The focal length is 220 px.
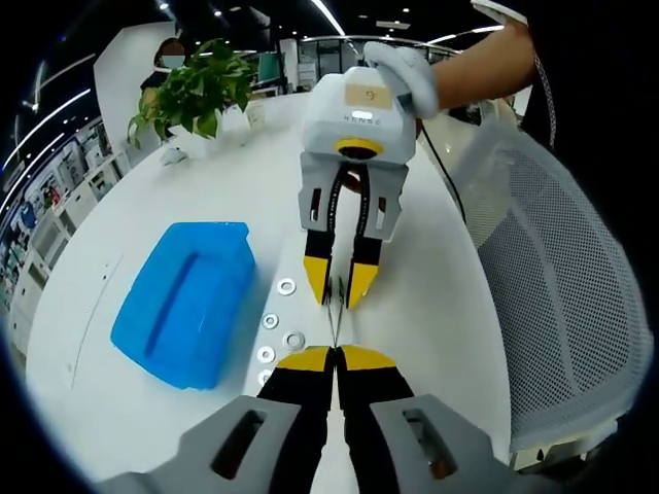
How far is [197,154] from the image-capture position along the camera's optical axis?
53.2 cm

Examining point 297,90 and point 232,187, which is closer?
point 232,187

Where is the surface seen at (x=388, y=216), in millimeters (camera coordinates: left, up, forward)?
(-43, 24, 168)

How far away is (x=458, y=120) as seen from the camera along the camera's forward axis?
341.1 cm

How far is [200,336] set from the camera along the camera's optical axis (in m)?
0.13

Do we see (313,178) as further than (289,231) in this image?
No

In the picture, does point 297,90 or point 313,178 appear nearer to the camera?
point 313,178

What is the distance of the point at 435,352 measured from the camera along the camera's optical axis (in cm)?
16.2

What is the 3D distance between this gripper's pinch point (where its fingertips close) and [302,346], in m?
0.07

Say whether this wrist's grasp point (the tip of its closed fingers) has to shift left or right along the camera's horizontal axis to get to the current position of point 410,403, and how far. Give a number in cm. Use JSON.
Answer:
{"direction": "right", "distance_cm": 2.0}

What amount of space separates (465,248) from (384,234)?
0.15m

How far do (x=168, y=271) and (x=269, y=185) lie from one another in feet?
0.73

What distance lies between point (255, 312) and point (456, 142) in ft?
11.03

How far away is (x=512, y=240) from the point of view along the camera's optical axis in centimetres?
22.9

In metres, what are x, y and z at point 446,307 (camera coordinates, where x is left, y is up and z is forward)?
(-0.112, -0.060, 0.191)

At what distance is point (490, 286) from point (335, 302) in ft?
0.74

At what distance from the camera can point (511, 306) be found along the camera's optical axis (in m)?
0.20

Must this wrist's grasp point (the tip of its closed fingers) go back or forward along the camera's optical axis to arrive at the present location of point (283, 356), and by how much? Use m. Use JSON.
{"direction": "forward", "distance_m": 0.052}

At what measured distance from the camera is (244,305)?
0.20 metres

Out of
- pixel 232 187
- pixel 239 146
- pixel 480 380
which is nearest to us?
pixel 480 380

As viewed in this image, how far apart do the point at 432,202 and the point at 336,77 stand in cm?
26.5

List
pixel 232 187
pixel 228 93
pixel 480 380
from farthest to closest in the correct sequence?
pixel 228 93, pixel 232 187, pixel 480 380

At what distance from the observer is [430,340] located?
171mm

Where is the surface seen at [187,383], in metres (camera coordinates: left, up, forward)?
(0.104, -0.097, 0.106)

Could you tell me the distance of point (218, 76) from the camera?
0.36 meters

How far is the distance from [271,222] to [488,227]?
12.90 inches

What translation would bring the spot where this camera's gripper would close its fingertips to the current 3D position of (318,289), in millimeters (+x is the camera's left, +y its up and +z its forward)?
(17, 22, 71)
